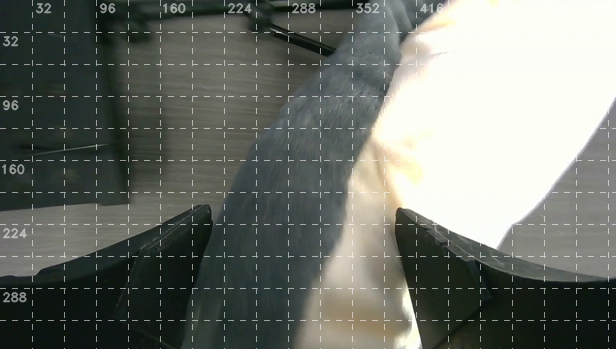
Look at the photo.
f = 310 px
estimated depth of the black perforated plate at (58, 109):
30 centimetres
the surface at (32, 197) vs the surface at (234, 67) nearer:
the surface at (32, 197)
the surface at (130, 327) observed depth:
8 centimetres
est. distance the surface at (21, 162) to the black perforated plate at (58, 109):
7 centimetres
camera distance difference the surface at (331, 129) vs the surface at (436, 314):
5 centimetres
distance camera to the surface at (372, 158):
15 centimetres
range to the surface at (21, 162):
30 centimetres
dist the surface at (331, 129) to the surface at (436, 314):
9 centimetres
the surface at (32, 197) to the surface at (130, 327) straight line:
32 centimetres
